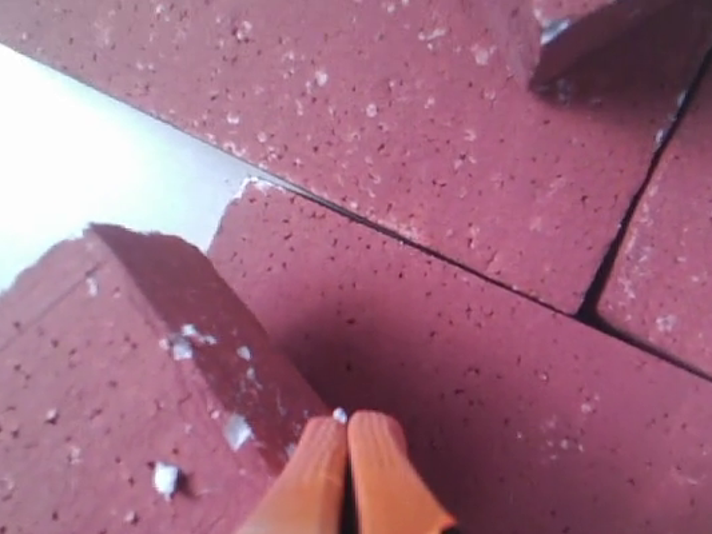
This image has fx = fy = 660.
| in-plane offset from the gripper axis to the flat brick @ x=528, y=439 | Right by 5.3 cm / down by 3.8 cm |
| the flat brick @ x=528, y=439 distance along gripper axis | 6.7 cm |
